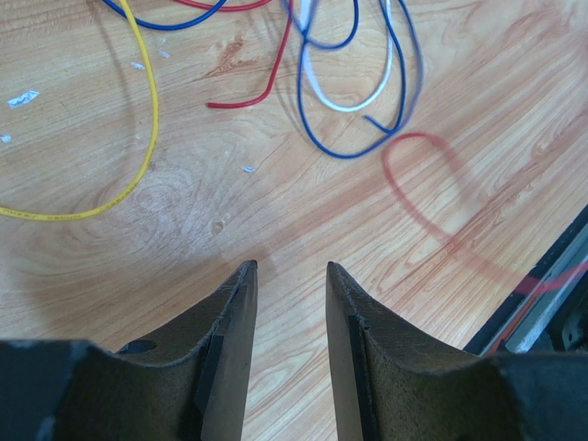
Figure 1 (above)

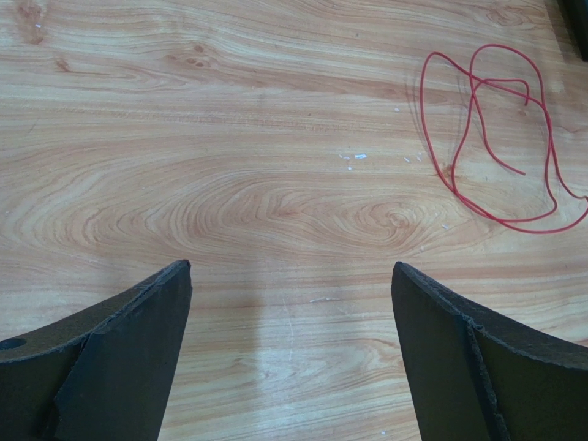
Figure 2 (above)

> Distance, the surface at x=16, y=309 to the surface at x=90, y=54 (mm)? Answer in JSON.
{"result_mm": 144}
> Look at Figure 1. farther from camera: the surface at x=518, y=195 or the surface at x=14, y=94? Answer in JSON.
{"result": "surface at x=518, y=195"}
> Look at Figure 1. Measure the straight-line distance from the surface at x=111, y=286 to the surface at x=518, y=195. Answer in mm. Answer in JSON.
{"result_mm": 269}
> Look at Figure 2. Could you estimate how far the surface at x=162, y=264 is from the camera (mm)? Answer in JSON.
{"result_mm": 211}
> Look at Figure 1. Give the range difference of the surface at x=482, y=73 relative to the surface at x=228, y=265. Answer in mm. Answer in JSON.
{"result_mm": 95}
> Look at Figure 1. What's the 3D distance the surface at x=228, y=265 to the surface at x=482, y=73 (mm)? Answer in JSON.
{"result_mm": 209}
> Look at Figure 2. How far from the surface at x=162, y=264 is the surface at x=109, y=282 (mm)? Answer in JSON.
{"result_mm": 27}
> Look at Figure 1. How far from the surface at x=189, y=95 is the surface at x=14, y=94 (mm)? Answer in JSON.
{"result_mm": 56}
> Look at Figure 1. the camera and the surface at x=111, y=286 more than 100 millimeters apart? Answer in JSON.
{"result": true}
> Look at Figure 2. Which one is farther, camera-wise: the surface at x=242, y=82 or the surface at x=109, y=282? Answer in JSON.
{"result": "surface at x=242, y=82"}
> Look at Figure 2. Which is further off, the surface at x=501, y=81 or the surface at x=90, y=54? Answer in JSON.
{"result": "surface at x=501, y=81"}
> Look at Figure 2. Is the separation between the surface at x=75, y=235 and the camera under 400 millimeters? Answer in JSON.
{"result": true}
